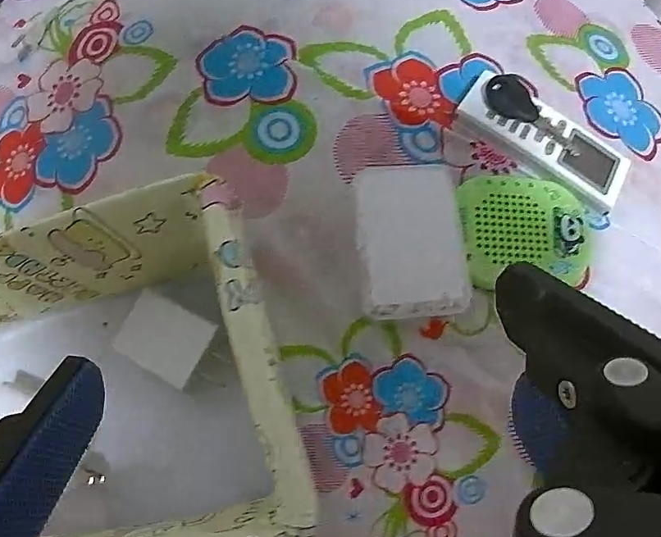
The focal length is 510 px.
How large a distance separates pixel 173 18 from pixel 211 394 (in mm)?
295

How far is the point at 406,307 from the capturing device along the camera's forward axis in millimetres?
255

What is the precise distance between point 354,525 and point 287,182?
0.675ft

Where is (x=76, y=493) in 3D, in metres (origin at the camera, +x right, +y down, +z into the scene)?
(-0.141, 0.132, 0.240)

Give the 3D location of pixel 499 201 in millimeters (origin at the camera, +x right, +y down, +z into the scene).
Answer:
(104, -40, 296)

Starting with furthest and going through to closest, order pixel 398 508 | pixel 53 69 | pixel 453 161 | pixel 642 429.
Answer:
pixel 53 69 → pixel 453 161 → pixel 398 508 → pixel 642 429

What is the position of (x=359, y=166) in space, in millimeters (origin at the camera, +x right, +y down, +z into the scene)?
(19, -63, 312)

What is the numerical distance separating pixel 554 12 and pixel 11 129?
0.460 m

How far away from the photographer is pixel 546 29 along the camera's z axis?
0.353m

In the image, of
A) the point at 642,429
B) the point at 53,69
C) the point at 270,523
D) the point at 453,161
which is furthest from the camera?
the point at 53,69

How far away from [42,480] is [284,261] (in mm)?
218

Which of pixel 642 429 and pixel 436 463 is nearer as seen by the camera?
pixel 642 429

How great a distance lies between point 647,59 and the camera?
0.345 meters

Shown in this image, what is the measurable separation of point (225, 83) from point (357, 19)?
4.54 inches

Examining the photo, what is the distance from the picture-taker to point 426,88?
0.332 m

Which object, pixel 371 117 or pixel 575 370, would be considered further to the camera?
pixel 371 117

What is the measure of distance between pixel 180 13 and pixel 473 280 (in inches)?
12.10

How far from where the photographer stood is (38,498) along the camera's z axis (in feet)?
0.259

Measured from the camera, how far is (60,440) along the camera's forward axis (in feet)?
0.295

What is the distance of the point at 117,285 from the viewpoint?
0.251 meters

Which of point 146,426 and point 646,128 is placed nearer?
point 146,426

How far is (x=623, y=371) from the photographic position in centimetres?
6.5

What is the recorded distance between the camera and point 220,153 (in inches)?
12.38
